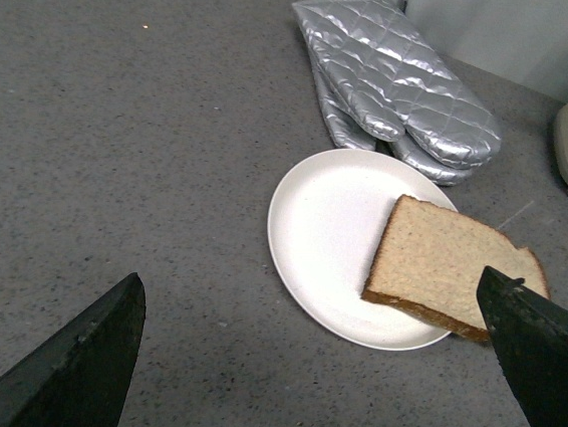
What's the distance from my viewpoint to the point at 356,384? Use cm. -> 29.3 centimeters
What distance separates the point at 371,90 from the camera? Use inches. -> 16.4 inches
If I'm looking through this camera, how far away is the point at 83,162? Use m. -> 0.335 meters
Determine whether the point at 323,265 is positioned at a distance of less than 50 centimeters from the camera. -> Yes
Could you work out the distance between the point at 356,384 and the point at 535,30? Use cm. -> 48.8 centimeters
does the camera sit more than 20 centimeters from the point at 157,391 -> Yes
